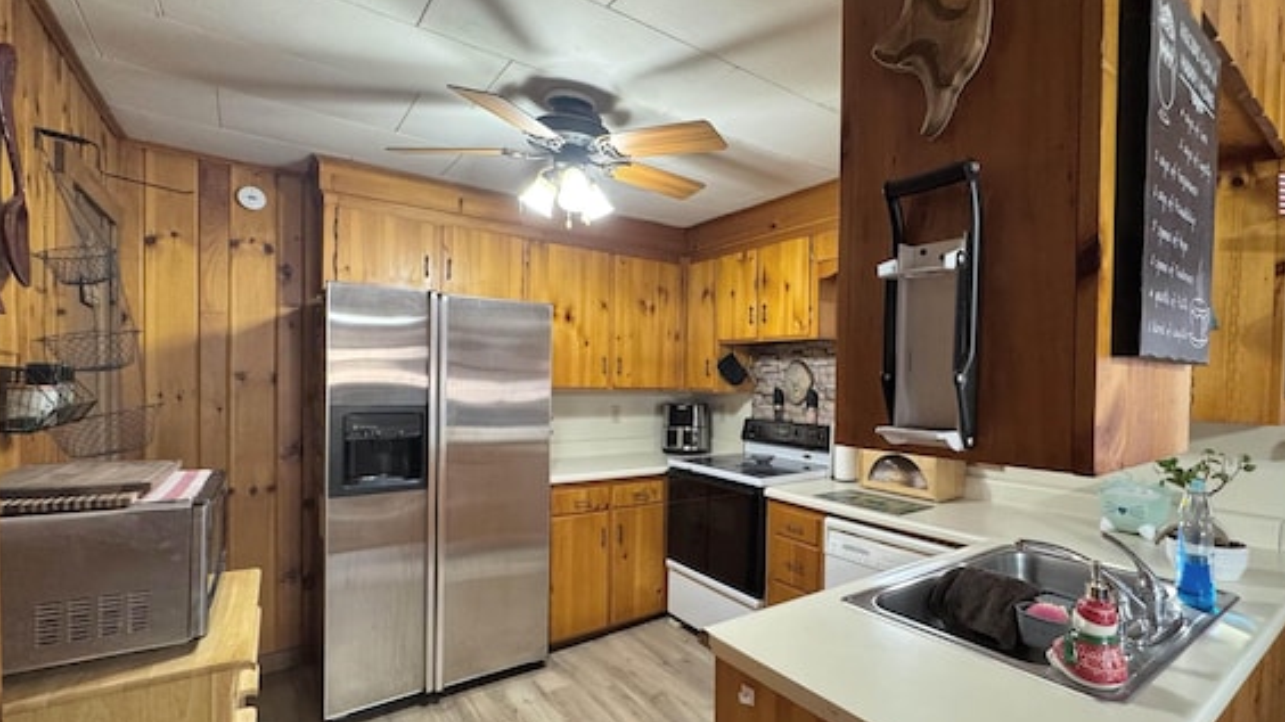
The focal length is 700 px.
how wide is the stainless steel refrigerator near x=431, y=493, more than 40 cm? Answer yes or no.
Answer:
Yes
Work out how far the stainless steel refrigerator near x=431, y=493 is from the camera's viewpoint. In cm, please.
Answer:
Approximately 266 cm
